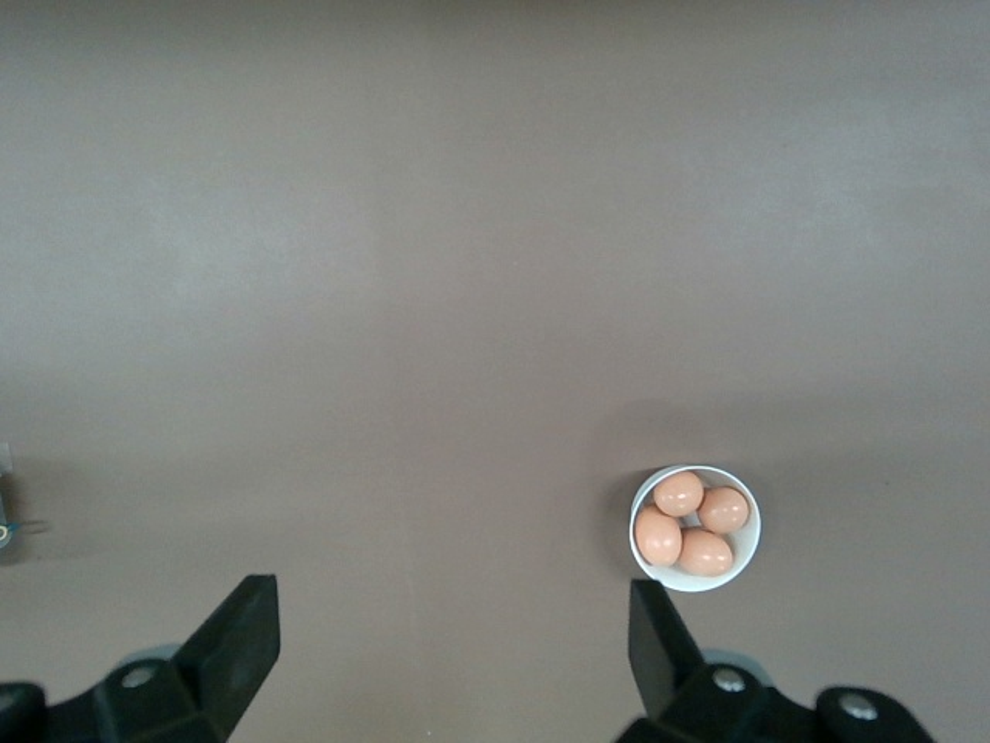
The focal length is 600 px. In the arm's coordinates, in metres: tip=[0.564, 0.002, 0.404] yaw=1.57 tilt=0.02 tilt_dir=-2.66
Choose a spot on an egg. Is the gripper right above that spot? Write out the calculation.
Egg: pixel (658, 533)
Spot straight below the gripper: (486, 393)
Offset right in the image ≈ 0.154 m
Offset up in the image ≈ -0.123 m
Image right, in the arm's axes = (cos(yaw), sin(yaw)) = (cos(1.57), sin(1.57)) = (0.001, 1.000)
Image up, in the arm's axes = (-sin(yaw), cos(yaw)) = (-1.000, 0.001)
Move = offset right × image right + offset up × image up = 0.154 × (0.001, 1.000) + (-0.123) × (-1.000, 0.001) = (0.123, 0.154) m
Target = tip + move = (0.564, 0.002) + (0.123, 0.154) = (0.687, 0.156) m
Distance to move = √(0.123² + 0.154²) = 0.197 m
Lined up (within 0.02 m)? 0.197 ≥ 0.02, so no
